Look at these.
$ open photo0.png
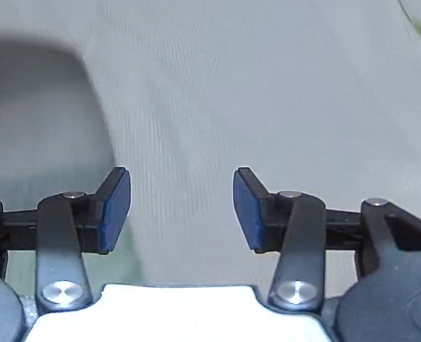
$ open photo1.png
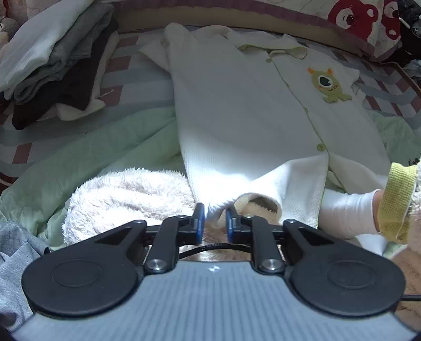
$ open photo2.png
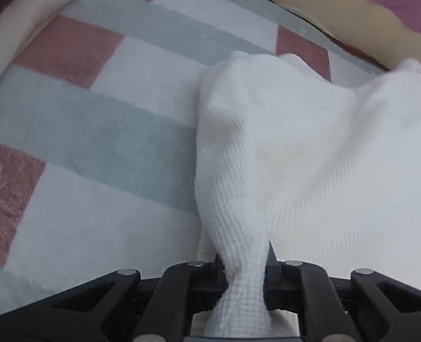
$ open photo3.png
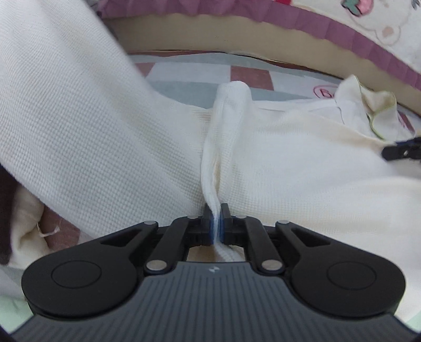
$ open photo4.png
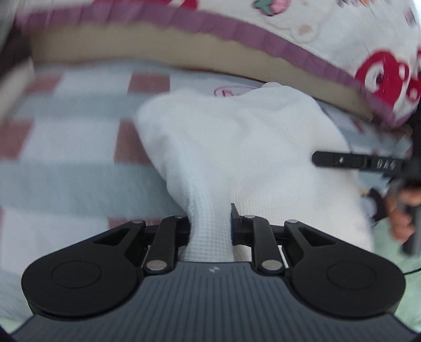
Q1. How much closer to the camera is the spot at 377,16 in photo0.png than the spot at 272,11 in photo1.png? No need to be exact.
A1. 20 cm

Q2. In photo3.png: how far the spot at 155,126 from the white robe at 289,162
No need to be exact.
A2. Roughly 13 cm

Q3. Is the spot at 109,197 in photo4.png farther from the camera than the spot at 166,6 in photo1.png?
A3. No

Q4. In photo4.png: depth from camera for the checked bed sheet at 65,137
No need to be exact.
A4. Roughly 17 cm

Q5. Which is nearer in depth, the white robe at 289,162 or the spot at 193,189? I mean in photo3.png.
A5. The spot at 193,189

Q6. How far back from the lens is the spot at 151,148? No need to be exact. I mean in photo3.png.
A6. Roughly 13 cm

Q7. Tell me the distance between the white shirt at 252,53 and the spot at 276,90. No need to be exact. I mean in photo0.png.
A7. Roughly 4 cm

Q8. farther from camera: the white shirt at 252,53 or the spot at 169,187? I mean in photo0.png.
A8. The white shirt at 252,53

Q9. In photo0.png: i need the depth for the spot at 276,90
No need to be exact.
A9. Roughly 28 cm

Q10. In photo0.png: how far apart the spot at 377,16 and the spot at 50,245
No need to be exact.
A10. Roughly 33 cm

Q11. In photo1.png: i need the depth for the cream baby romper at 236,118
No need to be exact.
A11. Roughly 33 cm

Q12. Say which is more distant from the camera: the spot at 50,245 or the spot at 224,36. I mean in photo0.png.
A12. The spot at 224,36

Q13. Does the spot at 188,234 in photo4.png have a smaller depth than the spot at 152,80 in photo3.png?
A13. Yes

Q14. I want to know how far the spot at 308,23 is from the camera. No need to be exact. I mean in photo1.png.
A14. Roughly 54 cm

